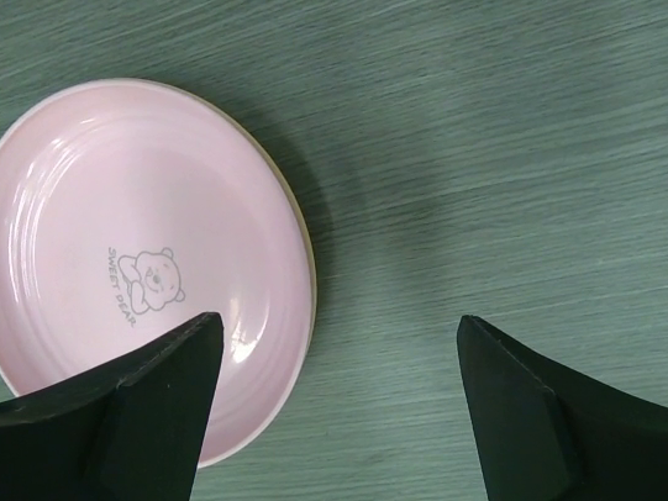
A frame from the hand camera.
- Length of the straight line joining pixel column 467, row 163 and pixel column 206, row 278 (cm)? Round it.
= 14
- does pixel column 215, row 4 exceed 10 cm in distance from the camera
Return a boolean.
= True
- Report the depth value at pixel column 243, row 231. [cm] Round it.
= 25
- Assess if pixel column 580, row 278 is at a larger distance from the camera than pixel column 133, row 420. Return a boolean.
= True
- I want to know how far pixel column 467, row 163 is from the camera. [cm] Round it.
= 23
- If you measured straight from pixel column 580, row 278 to pixel column 243, row 231 with a ruler, what would you get (cm)? Round it.
= 17
